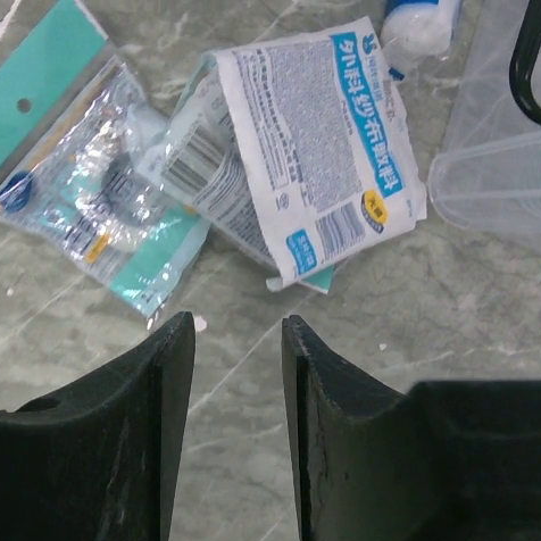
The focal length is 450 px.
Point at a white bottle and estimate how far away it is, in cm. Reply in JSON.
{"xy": [417, 33], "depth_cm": 19.0}
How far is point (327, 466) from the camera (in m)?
0.06
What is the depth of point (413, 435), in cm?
3.7
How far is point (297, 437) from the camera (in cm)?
10.1
